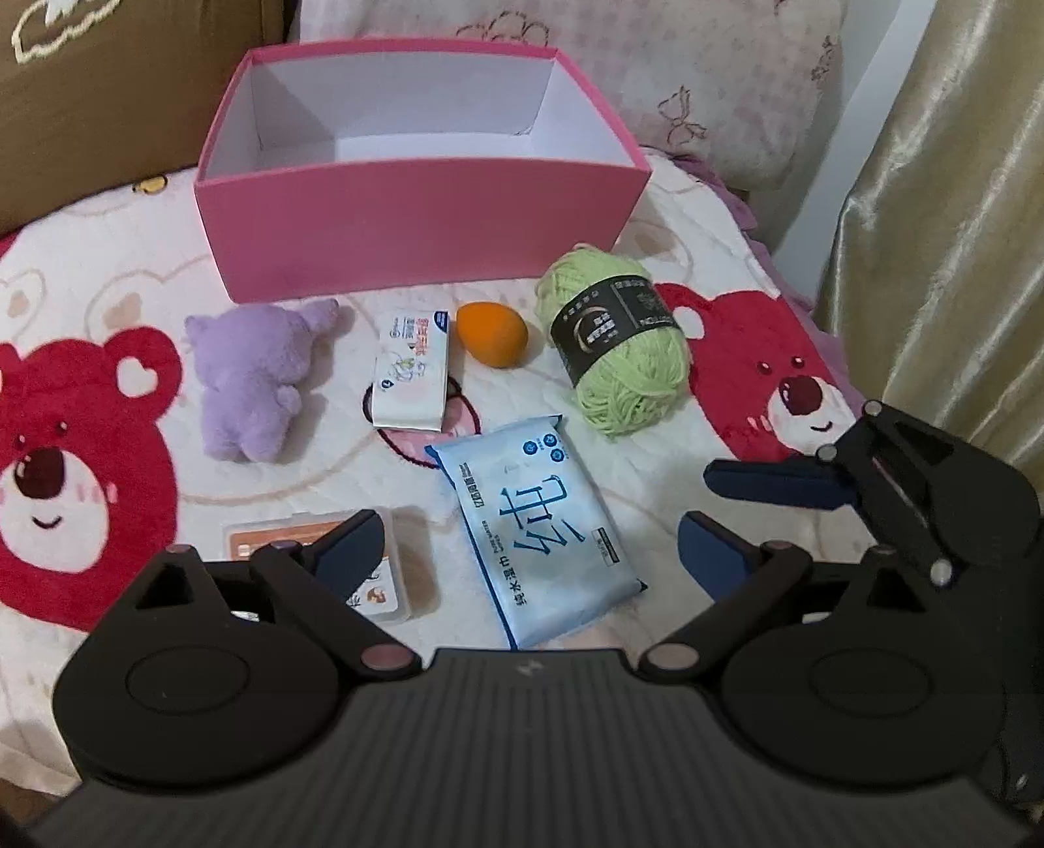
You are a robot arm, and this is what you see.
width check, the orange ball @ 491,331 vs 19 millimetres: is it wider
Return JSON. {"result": true}
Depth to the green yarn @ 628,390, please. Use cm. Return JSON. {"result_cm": 27.7}
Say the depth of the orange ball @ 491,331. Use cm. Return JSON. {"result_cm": 30.1}
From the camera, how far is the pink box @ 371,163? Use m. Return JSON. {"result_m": 0.227}
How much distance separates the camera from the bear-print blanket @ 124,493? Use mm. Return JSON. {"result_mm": 214}
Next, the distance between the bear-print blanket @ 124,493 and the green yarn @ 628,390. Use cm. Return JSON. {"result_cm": 31.3}
